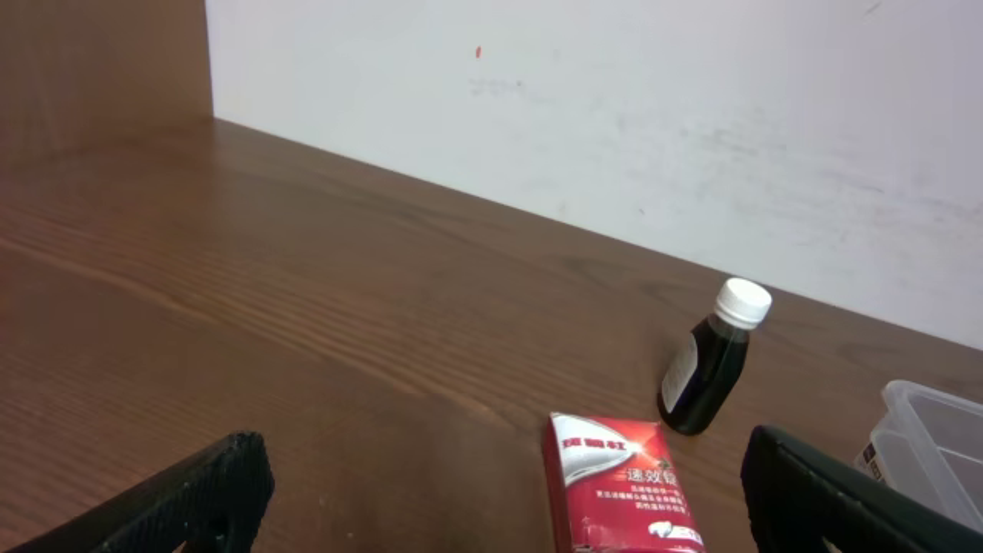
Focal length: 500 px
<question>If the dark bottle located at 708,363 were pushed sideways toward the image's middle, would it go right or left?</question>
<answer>Left.</answer>
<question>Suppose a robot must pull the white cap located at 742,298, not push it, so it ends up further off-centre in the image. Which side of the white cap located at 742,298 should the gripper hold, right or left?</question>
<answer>Right.</answer>
